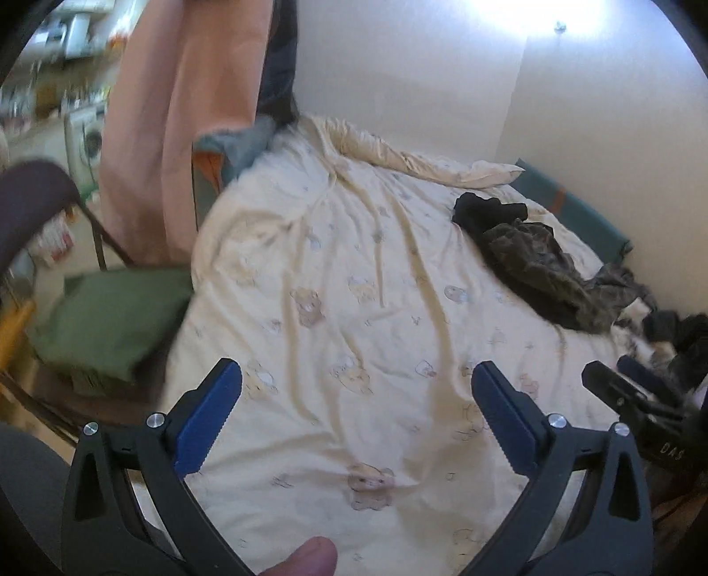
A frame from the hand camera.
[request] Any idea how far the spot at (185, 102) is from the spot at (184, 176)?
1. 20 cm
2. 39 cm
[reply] 1.
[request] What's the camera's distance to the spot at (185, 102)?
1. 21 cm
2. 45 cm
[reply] 2.
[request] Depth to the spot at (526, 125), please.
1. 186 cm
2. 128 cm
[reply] 2.
